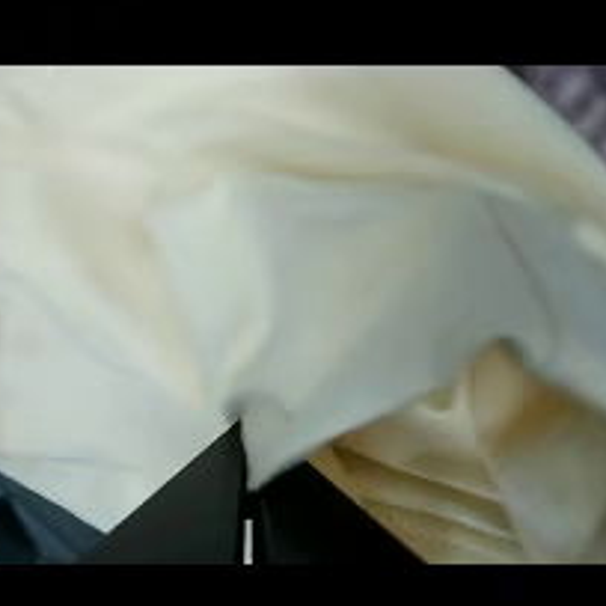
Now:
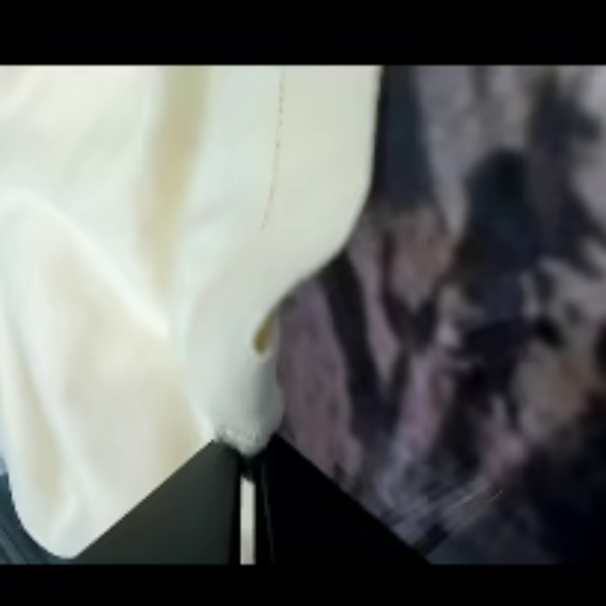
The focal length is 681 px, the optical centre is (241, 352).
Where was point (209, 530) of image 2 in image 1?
on the gripper
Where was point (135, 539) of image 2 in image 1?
on the gripper
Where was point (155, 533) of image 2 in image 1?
on the gripper
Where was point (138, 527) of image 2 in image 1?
on the gripper
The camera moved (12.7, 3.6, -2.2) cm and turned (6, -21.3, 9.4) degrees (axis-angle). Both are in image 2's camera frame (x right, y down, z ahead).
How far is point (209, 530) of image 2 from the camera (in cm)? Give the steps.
Same point in image 1: it moves with the camera, so can't triangulate
Depth by eye ≈ 13.4 cm
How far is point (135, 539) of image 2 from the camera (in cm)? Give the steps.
Same point in image 1: it moves with the camera, so can't triangulate
Depth by eye ≈ 12.7 cm
